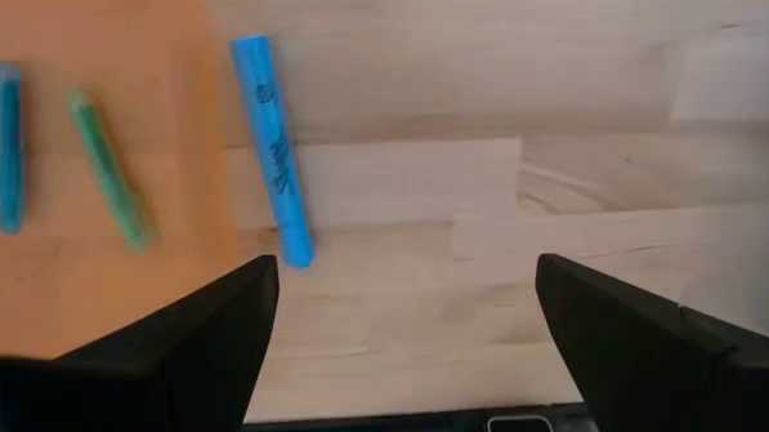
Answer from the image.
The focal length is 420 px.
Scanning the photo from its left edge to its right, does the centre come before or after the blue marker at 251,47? After.
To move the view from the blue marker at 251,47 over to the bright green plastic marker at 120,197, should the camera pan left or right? Left.
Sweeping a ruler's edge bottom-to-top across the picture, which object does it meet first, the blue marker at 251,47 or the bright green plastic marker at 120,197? The bright green plastic marker.
